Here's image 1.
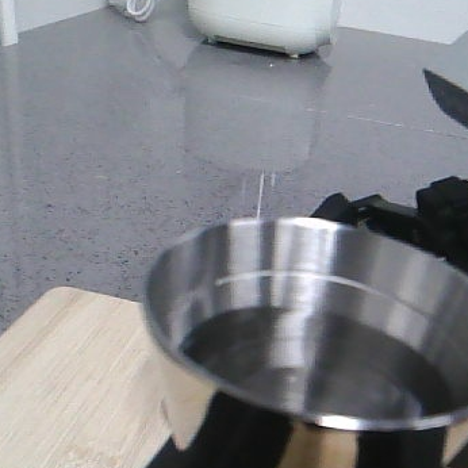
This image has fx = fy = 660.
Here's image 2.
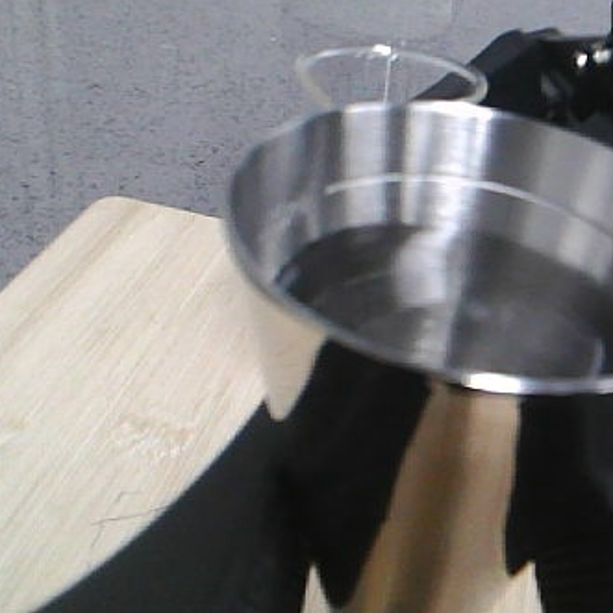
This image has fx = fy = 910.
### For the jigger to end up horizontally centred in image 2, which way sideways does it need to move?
left

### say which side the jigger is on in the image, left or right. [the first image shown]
right

